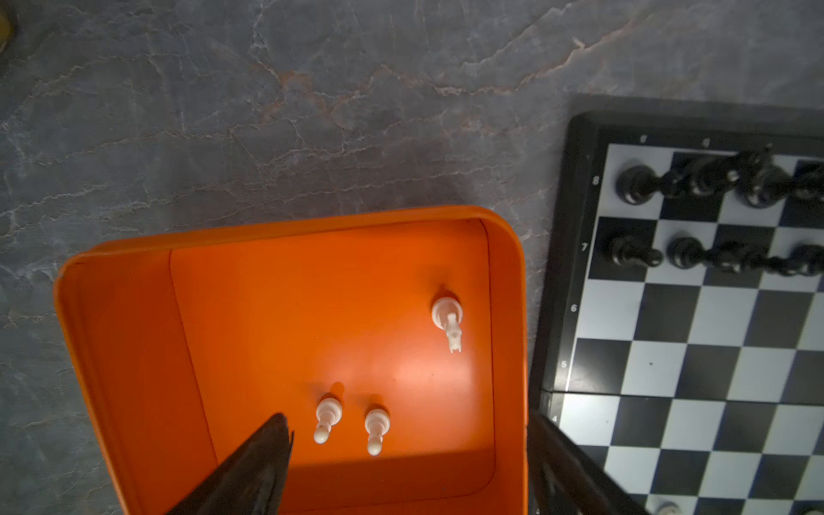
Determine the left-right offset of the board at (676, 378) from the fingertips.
15.7 centimeters right
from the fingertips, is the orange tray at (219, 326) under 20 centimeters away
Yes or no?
Yes
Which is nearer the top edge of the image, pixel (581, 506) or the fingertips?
The fingertips
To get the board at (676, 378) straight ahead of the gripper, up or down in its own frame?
Down
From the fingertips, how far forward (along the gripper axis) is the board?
5.8 centimeters
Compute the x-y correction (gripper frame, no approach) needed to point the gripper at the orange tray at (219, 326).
11.2 centimeters left, 2.1 centimeters down
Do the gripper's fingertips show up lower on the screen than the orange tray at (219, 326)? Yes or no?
Yes
